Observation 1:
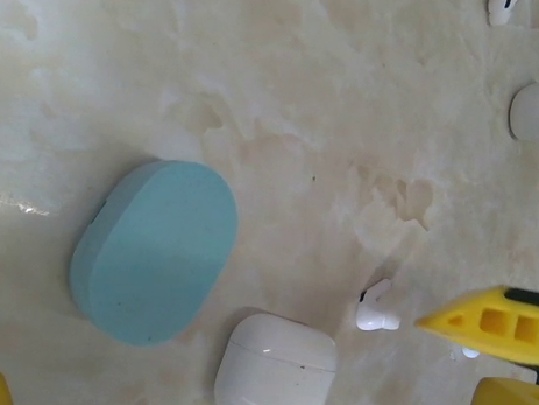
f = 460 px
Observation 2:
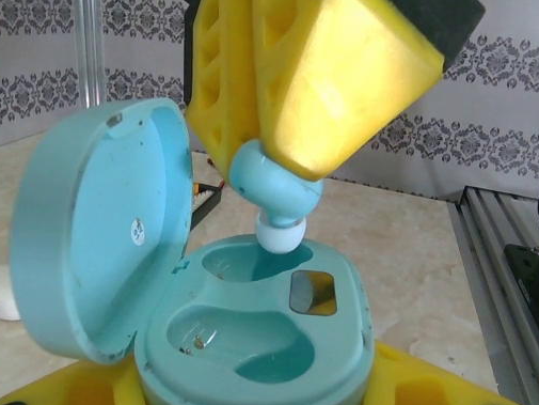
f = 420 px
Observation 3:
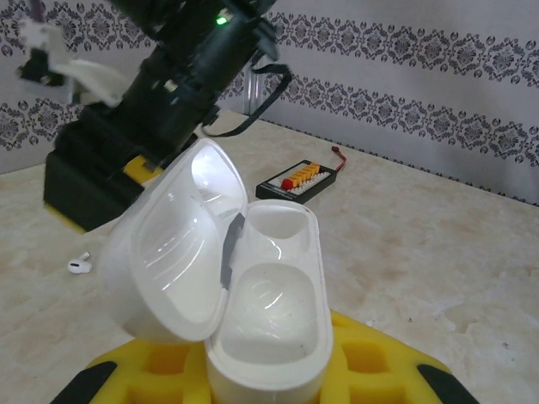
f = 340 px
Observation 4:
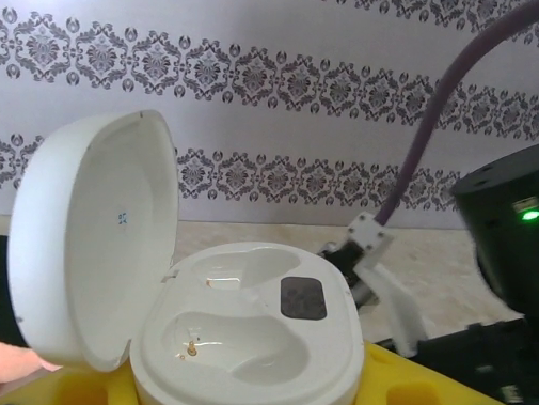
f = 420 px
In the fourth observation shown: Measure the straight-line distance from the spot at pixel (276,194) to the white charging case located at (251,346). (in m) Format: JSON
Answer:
{"estimate_m": 0.535}
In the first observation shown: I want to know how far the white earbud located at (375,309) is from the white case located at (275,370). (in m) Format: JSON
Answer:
{"estimate_m": 0.081}
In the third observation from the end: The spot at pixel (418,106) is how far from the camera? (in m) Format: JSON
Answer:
{"estimate_m": 0.702}
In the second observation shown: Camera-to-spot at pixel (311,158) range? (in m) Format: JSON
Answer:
{"estimate_m": 0.086}
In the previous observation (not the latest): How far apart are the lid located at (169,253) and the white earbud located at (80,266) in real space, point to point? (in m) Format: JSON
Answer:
{"estimate_m": 0.357}
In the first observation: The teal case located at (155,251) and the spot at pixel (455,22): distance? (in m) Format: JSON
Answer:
{"estimate_m": 0.238}
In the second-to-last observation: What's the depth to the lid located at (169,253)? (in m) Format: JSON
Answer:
{"estimate_m": 0.058}
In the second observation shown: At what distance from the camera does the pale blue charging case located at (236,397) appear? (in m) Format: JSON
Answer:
{"estimate_m": 0.058}
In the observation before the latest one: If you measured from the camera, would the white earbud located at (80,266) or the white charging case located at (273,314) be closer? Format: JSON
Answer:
{"estimate": "white charging case"}
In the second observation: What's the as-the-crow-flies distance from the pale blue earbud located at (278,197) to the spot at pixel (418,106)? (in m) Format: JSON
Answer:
{"estimate_m": 0.679}
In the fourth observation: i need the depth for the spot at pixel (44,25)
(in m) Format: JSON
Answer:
{"estimate_m": 0.427}
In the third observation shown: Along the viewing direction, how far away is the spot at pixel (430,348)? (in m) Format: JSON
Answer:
{"estimate_m": 0.310}
